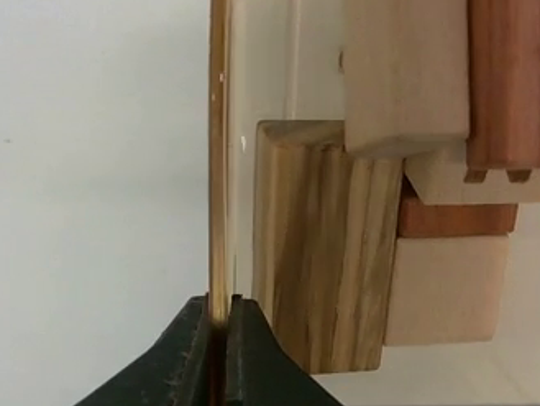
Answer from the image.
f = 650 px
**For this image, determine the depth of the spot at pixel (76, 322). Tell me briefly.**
From the viewpoint of this photo, the spot at pixel (76, 322) is 0.289 m away.

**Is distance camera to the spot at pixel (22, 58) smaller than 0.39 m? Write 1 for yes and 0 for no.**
1

